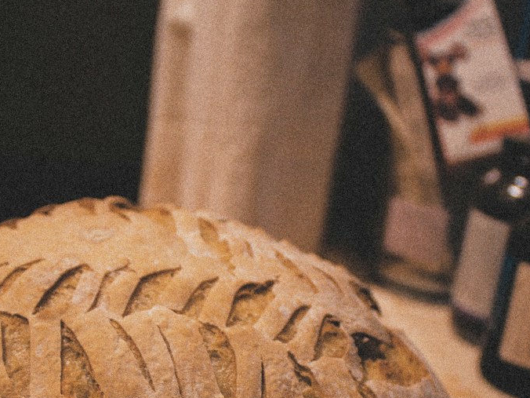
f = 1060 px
Along the camera's viewing axis, the bottle label near (479, 265) is 58.0cm out.
Along the camera's viewing axis, the spot at (236, 12) is 61.8cm out.
Along the camera's viewing axis, the spot at (237, 381) is 36.8cm out.
Along the camera's viewing axis, the spot at (265, 151) is 63.4cm out.
